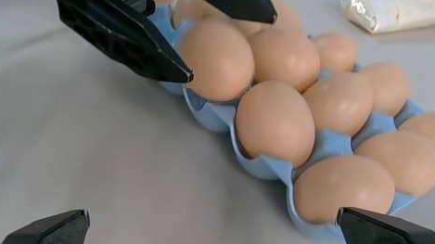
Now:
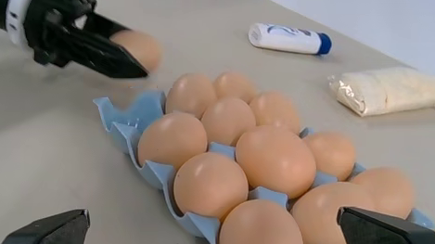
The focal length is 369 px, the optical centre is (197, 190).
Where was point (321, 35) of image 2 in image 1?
out of view
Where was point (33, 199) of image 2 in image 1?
[65, 98]
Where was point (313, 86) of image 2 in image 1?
[324, 5]
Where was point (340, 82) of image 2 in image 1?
out of view
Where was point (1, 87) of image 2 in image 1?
[19, 4]
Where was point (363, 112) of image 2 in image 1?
[373, 29]
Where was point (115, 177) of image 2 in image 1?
[137, 81]
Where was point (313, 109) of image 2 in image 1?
[323, 25]
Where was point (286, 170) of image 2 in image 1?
[297, 64]
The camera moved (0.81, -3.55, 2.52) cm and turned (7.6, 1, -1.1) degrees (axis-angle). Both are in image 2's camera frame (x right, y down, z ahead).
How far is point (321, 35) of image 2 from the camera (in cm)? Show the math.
Match in image 1: out of view, so can't triangulate
Depth by eye ≈ 57.1 cm
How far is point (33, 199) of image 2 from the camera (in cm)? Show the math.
Match in image 1: (65, 98)
Lens distortion: small
Without the rotation = (65, 98) rotated by (-7.6, -1, 1.1) degrees = (62, 146)
Shift in y = 146 - 199 = -53 px
Pixels from centre = 146 - 190 = -44 px
Depth = (focal length × move down - pixels from centre × move ahead) / shift = (369 × (-3.55) - (-44) × 2.52) / (-53) = (-1309.95 - (-110.88)) / (-53) = -1199.07 / (-53) = 22.6 cm
